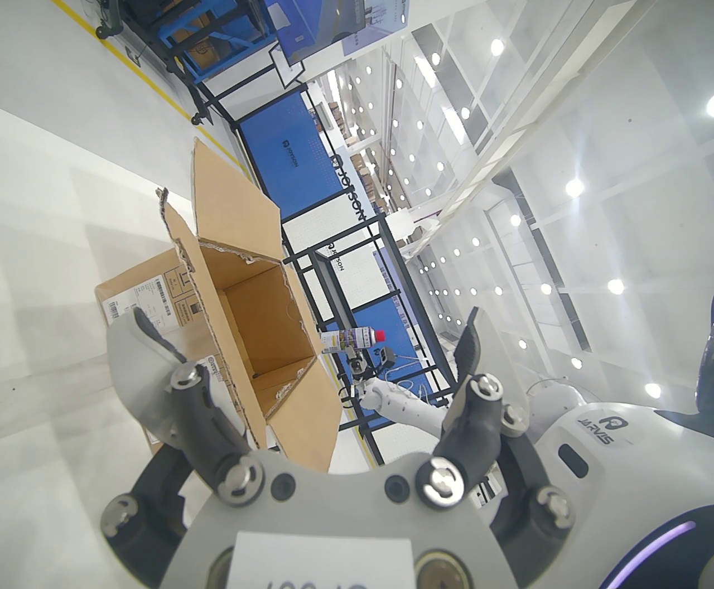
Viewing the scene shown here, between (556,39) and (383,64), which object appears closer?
(556,39)

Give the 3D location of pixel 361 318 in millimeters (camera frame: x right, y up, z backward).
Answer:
(249, -236, -3357)

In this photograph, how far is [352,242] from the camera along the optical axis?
3.318m

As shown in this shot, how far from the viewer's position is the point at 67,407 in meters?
0.252

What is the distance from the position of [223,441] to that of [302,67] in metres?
3.645

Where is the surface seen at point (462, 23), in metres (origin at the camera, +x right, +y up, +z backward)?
(1.707, 3.897, -3.459)

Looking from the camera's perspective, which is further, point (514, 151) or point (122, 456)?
point (514, 151)

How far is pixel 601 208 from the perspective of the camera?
3.605 metres

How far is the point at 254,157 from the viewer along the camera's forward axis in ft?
11.282

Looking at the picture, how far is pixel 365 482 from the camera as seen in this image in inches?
2.38

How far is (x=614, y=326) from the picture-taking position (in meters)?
3.980

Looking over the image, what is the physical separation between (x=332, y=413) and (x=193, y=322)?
30.8 centimetres

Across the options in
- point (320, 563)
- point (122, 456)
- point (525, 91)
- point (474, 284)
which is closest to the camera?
point (320, 563)

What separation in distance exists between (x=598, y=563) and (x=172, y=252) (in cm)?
60.1

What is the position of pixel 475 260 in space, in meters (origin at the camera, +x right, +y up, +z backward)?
(2.942, 0.858, -5.794)

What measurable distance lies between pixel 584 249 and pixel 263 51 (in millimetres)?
5205

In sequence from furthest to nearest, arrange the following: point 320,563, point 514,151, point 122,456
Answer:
point 514,151 → point 122,456 → point 320,563

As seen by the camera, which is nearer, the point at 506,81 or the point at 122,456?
the point at 122,456

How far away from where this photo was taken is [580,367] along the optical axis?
14.942ft

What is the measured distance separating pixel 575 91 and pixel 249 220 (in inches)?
201.98

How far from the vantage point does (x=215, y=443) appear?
0.070 m

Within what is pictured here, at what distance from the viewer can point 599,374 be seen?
433.8 cm

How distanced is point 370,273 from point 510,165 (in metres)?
3.459
